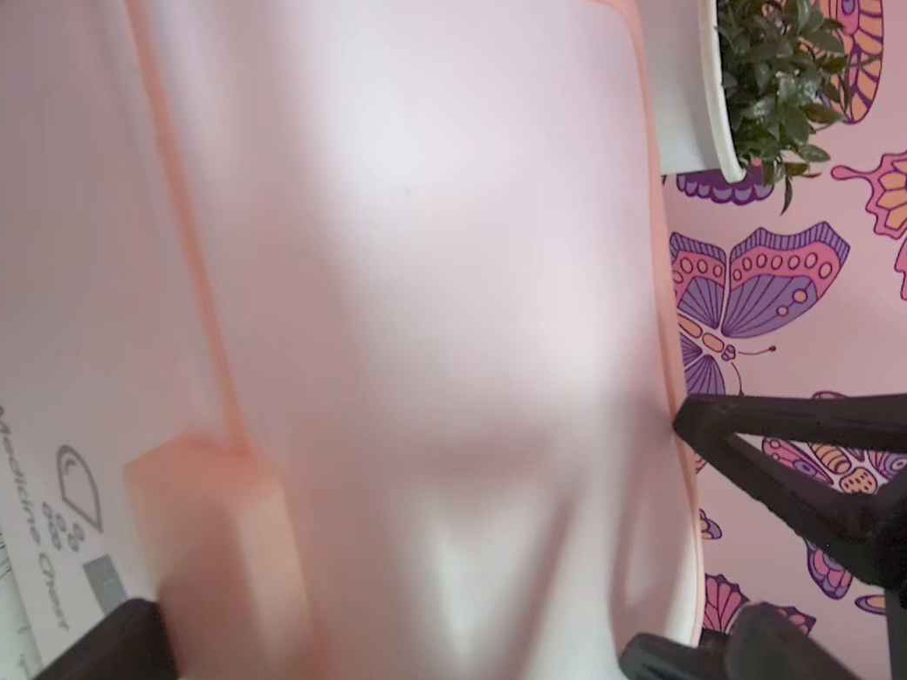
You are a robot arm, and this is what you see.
[request] To get my fingers lined up with the peach latch seen at column 224, row 561, which way and how far do I move sideways in inches? Count right as positive.
[reply] -1.3
